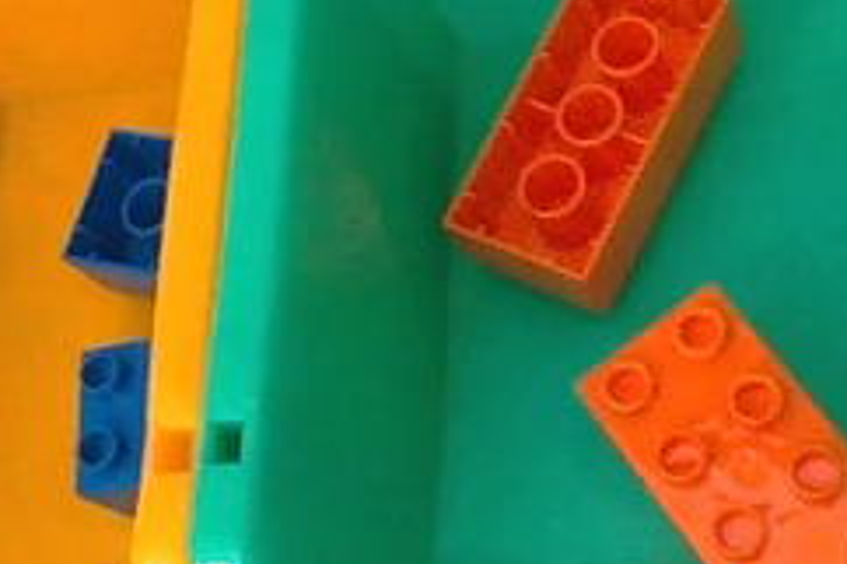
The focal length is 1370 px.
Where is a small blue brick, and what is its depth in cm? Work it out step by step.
Location: (113, 246)
Endpoints: (108, 285), (131, 129)
Apparent size = sqrt((131 - 108)^2 + (285 - 129)^2) = 158 px
Real size: about 3.4 cm
Depth = focal length * real size / apparent size = 1370 * 3.4 / 158 = 29.5 cm
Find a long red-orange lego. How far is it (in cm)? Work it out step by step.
Location: (782, 509)
Endpoints: (685, 535), (830, 424)
Apparent size = sqrt((830 - 685)^2 + (535 - 424)^2) = 183 px
Real size: about 3.1 cm
Depth = focal length * real size / apparent size = 1370 * 3.1 / 183 = 23.2 cm
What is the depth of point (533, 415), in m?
0.269
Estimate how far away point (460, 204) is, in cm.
26.3
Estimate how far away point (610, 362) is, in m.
0.247
